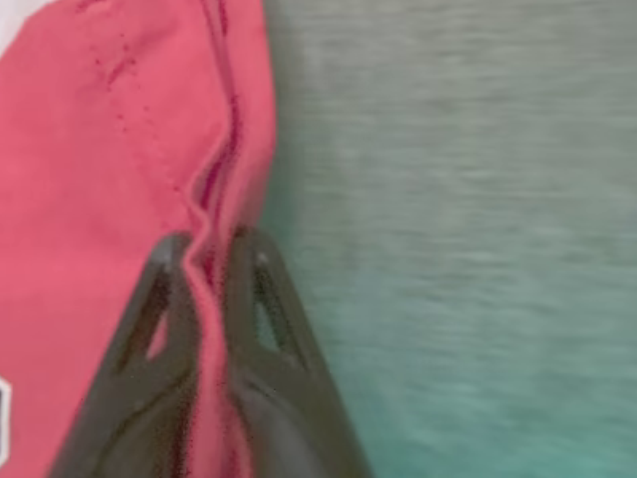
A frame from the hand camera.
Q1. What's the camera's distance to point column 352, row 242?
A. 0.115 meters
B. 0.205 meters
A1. A. 0.115 meters

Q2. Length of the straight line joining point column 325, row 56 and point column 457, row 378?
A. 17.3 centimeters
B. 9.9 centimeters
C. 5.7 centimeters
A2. C. 5.7 centimeters

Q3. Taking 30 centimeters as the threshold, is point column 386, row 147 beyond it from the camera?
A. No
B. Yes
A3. A. No

